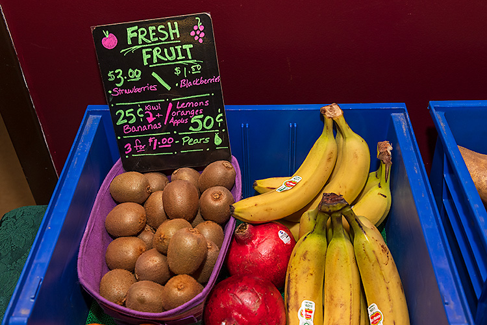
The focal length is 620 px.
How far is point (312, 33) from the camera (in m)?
0.983
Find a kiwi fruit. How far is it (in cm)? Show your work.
Location: (186, 251)
Edges: (177, 273), (194, 228)
Size in pixels = √((194 - 177)² + (273 - 228)²) = 48 px
Physical size ≈ 6.1 cm
Distance = focal length × physical size / size in pixels = 620 × 6.1 / 48 = 78.8 cm
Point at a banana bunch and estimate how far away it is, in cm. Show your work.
Location: (312, 176)
Edges: (246, 221), (363, 140)
Size in pixels = √((363 - 246)² + (221 - 140)²) = 142 px
Physical size ≈ 20.6 cm
Distance = focal length × physical size / size in pixels = 620 × 20.6 / 142 = 89.9 cm
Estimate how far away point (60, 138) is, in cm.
113.9
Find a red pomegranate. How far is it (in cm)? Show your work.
Location: (261, 251)
Edges: (228, 250), (291, 252)
Size in pixels = √((291 - 228)² + (252 - 250)²) = 63 px
Physical size ≈ 8.8 cm
Distance = focal length × physical size / size in pixels = 620 × 8.8 / 63 = 86.6 cm
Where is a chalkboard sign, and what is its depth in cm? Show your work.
Location: (164, 92)
Edges: (143, 21), (185, 166)
Size in pixels = √((185 - 143)² + (166 - 21)²) = 151 px
Physical size ≈ 21.9 cm
Distance = focal length × physical size / size in pixels = 620 × 21.9 / 151 = 89.9 cm
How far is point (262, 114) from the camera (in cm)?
95.3
